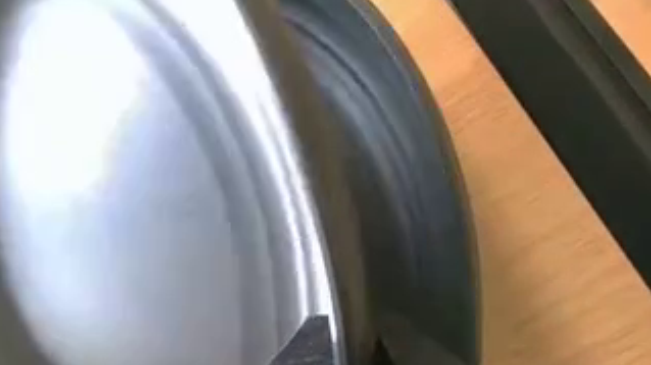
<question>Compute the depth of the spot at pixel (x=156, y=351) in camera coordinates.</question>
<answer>144 millimetres.</answer>
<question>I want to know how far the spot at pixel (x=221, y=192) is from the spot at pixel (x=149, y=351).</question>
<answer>45 millimetres.</answer>
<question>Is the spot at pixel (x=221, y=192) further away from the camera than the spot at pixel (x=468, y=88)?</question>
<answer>No.</answer>
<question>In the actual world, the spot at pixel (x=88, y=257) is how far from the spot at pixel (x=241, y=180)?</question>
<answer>55 millimetres.</answer>
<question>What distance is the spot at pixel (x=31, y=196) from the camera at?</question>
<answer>164 millimetres.</answer>
